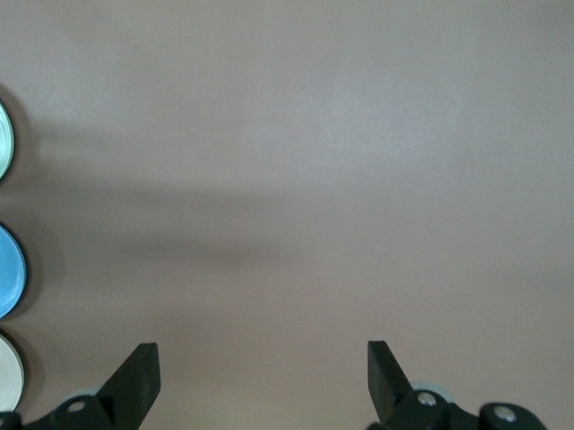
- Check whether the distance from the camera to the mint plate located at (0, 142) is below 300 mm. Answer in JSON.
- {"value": false}
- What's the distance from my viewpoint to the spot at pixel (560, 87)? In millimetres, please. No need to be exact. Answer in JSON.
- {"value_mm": 533}
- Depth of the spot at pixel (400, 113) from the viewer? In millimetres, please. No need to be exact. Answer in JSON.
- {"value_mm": 546}
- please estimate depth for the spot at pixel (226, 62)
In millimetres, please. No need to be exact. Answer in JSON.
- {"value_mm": 543}
